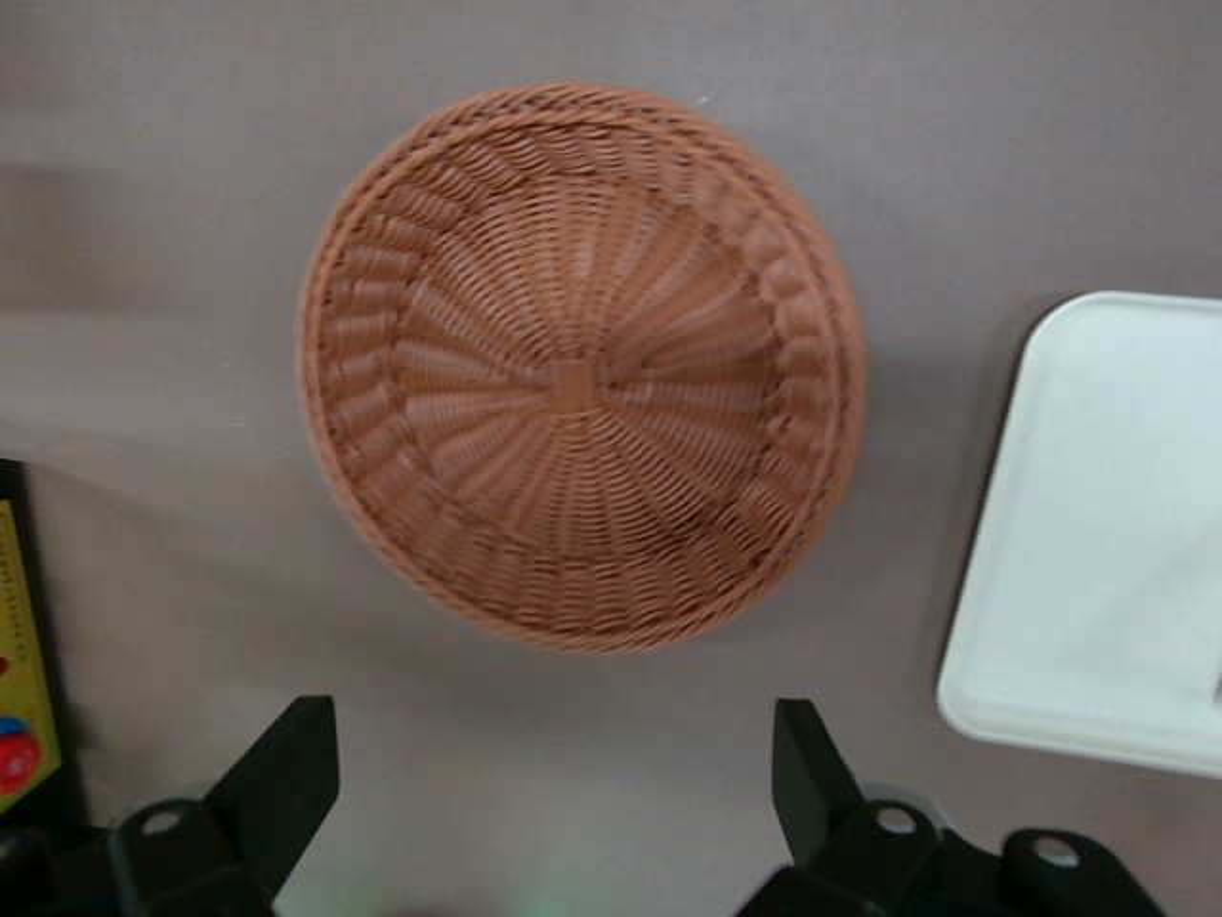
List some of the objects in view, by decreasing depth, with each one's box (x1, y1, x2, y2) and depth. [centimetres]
- white plastic tray: [938, 292, 1222, 776], 42.3 cm
- brown wicker basket: [302, 84, 865, 651], 41.2 cm

